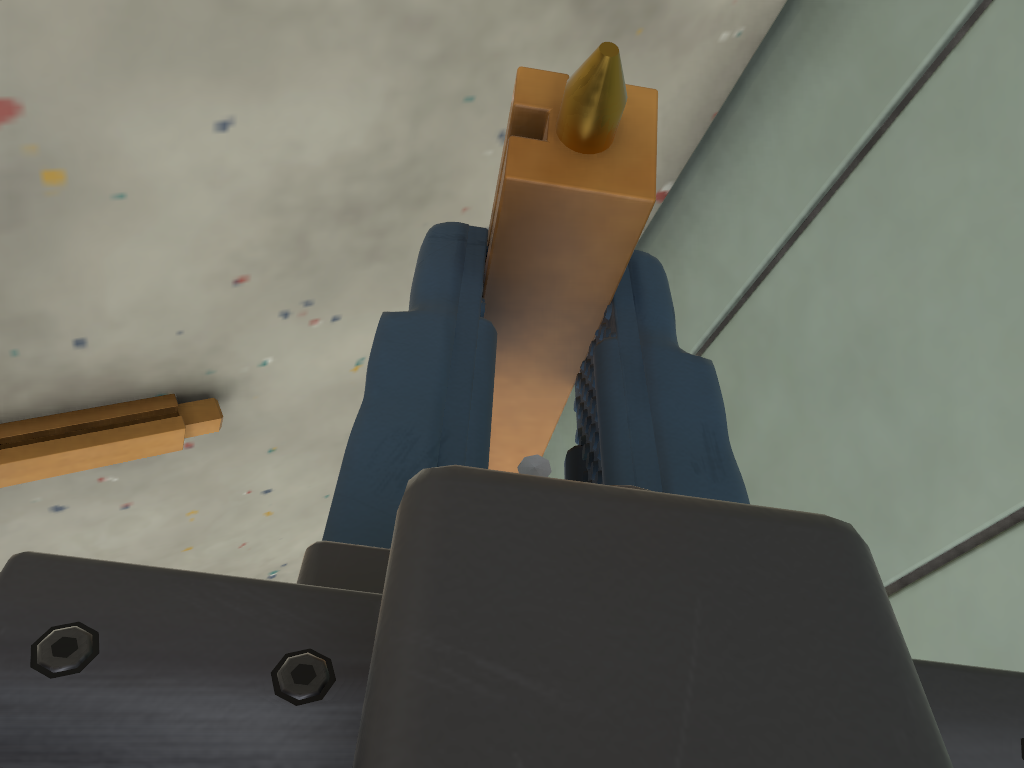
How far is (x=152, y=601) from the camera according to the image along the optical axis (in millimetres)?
70

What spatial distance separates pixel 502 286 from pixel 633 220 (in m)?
0.026

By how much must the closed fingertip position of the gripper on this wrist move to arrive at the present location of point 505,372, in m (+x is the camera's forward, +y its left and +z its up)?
(0.002, 0.005, -0.013)

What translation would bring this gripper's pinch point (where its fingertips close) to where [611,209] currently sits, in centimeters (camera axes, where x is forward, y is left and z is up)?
(-4.2, -0.9, 0.8)

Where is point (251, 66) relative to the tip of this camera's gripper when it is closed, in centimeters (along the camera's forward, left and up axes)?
(12.1, 8.7, 8.6)

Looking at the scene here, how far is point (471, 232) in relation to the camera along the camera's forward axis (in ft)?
0.477

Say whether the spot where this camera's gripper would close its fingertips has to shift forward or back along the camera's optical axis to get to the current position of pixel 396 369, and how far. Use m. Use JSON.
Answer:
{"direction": "back", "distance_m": 0.044}

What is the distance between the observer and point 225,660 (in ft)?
0.220

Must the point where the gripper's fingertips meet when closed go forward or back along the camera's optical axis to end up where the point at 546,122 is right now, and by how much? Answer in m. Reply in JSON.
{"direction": "back", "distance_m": 0.038}

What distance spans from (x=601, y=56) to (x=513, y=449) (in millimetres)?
103

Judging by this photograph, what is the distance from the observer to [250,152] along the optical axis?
30.8 cm

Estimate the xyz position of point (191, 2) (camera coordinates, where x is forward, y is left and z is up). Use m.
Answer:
(0.251, 0.092, 0.110)

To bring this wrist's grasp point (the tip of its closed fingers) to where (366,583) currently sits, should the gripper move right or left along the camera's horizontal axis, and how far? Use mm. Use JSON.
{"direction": "left", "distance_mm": 18}

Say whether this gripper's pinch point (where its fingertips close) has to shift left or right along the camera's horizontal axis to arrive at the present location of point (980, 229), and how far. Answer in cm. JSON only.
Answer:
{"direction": "right", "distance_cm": 16.9}

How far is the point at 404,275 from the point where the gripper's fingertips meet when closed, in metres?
0.263

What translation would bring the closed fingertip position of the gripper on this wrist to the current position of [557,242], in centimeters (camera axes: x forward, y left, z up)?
(-3.5, -0.2, 0.5)

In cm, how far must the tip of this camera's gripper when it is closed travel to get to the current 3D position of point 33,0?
17.3

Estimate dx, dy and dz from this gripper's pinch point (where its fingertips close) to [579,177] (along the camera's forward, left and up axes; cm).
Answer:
(-4.4, -0.5, 1.2)

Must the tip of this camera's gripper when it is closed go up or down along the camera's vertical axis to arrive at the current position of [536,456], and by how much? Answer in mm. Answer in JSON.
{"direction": "down", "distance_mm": 20}

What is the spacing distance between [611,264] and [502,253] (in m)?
0.016
